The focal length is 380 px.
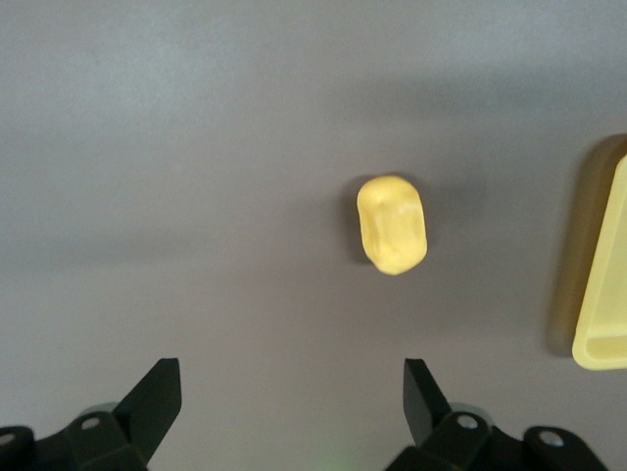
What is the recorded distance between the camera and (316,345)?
413 millimetres

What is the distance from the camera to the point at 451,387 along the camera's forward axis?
0.440 meters

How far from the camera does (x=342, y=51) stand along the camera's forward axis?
30.3 cm

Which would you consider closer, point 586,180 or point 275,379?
point 586,180

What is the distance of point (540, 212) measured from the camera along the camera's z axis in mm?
360

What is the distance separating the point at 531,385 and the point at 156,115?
490mm

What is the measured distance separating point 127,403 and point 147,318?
11.94 inches

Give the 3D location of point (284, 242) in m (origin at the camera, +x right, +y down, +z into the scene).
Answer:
(-0.031, 0.003, 0.366)

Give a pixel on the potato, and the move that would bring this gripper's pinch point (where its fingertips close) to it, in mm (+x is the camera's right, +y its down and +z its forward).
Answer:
(392, 224), offset (72, -75, 144)

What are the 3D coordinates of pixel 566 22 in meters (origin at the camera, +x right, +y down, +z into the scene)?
(0.199, -0.173, 0.299)

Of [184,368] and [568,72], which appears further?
[184,368]

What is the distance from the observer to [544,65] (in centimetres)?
31.1

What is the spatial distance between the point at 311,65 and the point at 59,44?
0.198 metres

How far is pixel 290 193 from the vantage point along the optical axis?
34.7cm

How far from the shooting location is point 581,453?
0.299ft

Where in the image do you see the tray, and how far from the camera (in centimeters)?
(600, 295), 39.8 centimeters

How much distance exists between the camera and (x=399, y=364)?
0.425m

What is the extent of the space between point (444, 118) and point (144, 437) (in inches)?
12.28

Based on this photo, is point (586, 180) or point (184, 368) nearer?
point (586, 180)
